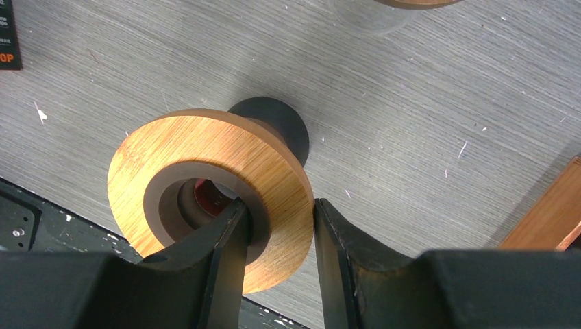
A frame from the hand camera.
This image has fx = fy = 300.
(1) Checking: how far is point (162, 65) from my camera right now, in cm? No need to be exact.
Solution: Close to 28 centimetres.
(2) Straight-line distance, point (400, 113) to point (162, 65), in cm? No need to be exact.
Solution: Straight line: 23 centimetres.
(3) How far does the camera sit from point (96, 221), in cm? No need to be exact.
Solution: Roughly 35 centimetres from the viewpoint.
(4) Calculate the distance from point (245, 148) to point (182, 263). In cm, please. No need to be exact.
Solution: 6 centimetres
